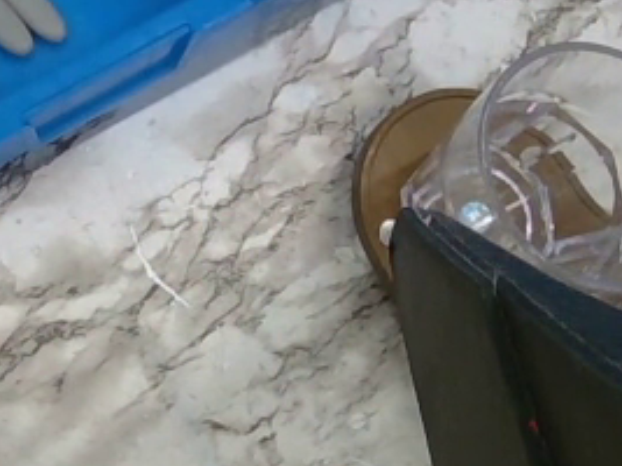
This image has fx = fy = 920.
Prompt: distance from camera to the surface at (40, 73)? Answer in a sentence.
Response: The camera sees the surface at (40, 73) at a depth of 14.6 in.

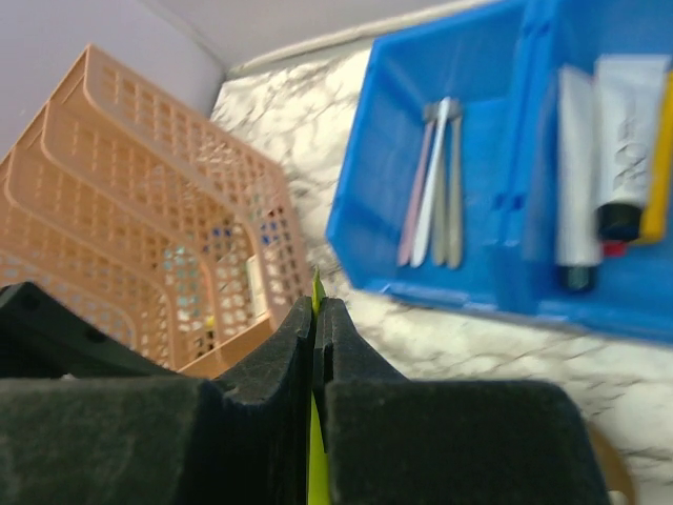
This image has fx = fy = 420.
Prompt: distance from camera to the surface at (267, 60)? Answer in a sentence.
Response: The camera sees the surface at (267, 60) at a depth of 28.5 in.

